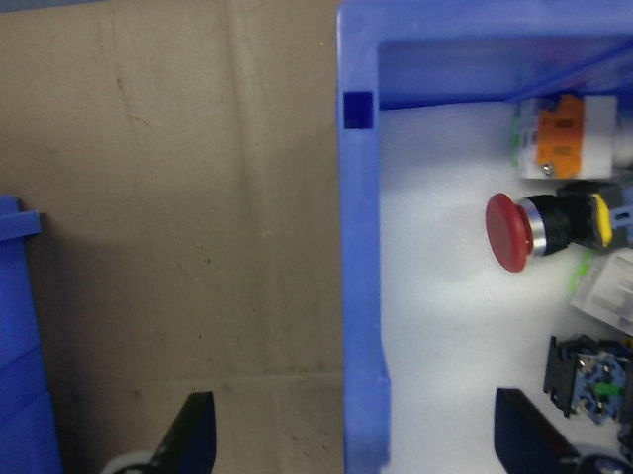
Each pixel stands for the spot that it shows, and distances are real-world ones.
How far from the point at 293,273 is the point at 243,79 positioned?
10.9 cm

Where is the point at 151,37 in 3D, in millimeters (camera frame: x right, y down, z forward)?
(-90, -107, 244)

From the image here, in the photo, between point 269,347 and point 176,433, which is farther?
point 269,347

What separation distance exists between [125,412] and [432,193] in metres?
0.223

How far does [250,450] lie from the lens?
0.903ft

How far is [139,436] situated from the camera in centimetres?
27.9

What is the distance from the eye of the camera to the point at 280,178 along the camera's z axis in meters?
0.251

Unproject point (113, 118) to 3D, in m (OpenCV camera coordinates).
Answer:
(-0.114, -0.065, 0.252)

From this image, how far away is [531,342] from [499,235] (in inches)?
2.70

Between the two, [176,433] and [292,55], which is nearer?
[176,433]

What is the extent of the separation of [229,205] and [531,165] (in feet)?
0.513

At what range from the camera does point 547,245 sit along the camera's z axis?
21.4 centimetres

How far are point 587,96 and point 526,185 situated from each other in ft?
0.164

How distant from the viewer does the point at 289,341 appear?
0.263 meters

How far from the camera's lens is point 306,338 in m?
0.262

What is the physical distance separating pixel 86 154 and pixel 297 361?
0.549ft

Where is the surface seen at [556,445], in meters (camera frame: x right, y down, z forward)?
(0.058, 0.051, 0.111)

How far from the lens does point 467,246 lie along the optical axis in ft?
0.804

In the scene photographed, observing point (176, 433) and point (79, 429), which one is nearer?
point (176, 433)

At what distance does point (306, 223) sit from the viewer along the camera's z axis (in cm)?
25.4

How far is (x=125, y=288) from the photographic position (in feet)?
0.873
